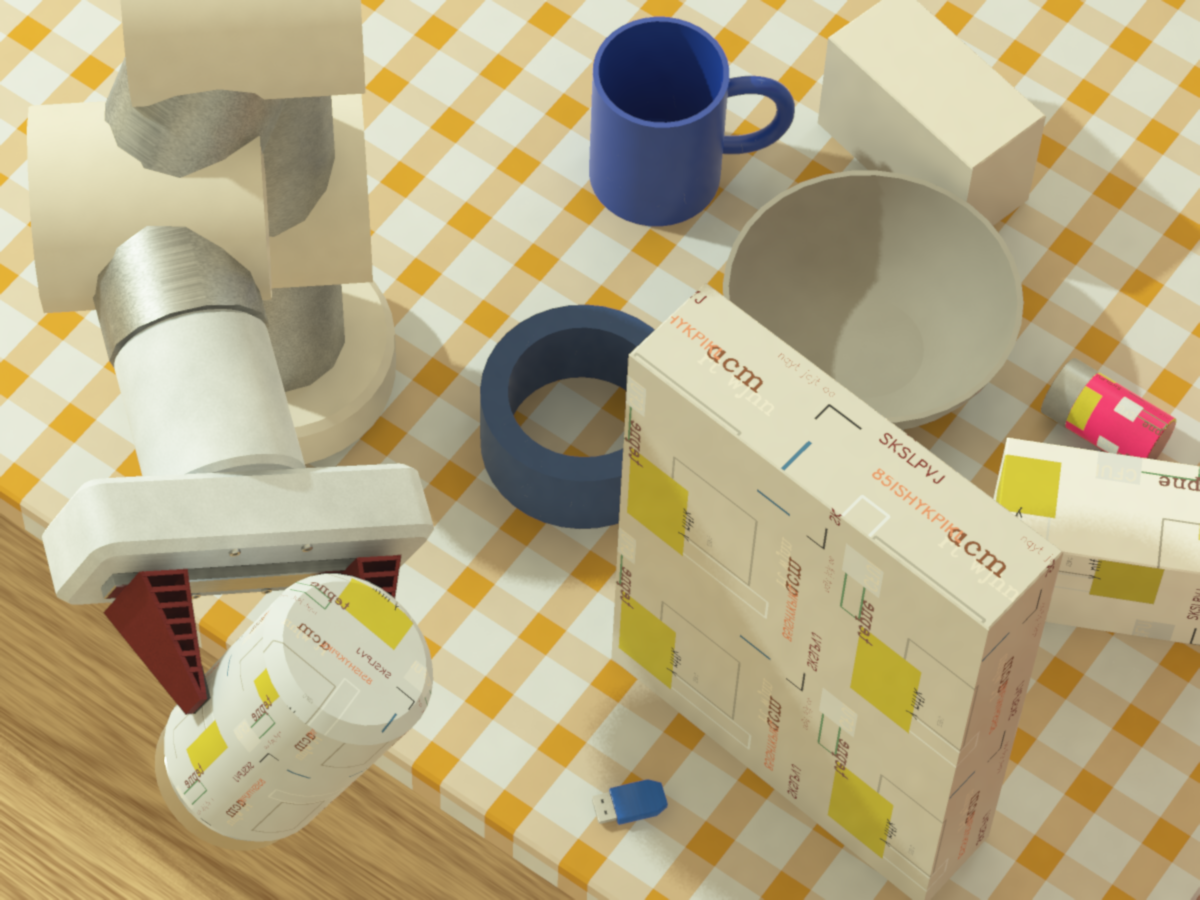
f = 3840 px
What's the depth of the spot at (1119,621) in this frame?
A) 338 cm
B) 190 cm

B

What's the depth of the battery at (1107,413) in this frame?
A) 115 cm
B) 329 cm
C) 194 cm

C

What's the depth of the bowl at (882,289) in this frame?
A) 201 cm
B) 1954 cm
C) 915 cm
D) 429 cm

A

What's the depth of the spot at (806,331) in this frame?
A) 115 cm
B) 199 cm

B

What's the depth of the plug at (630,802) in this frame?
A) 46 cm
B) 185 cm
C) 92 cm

B

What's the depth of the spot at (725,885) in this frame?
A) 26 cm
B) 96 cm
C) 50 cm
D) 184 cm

D

